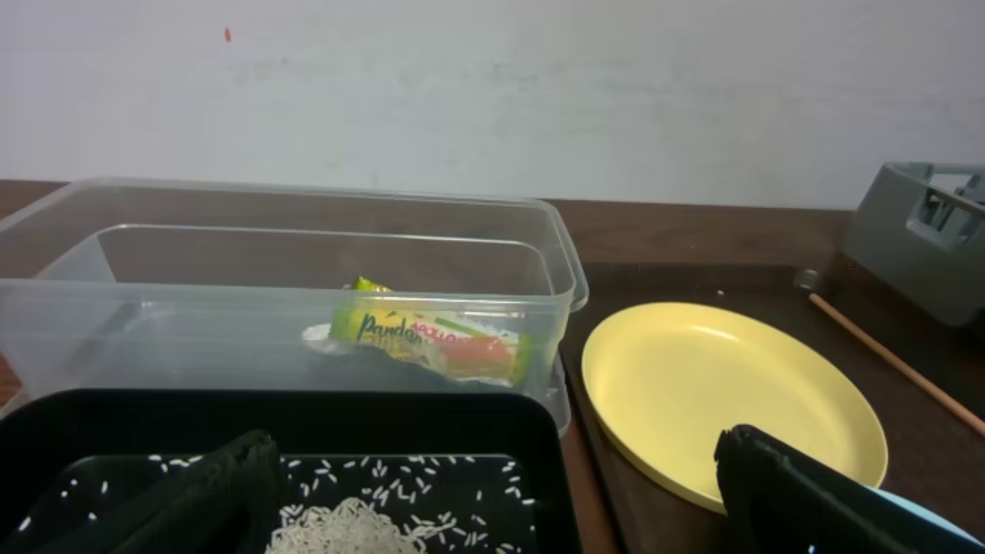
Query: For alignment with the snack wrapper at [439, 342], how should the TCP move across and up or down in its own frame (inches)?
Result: left: 1.2 and down: 2.9
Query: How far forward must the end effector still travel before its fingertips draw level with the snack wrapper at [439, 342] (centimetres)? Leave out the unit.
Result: 15.2
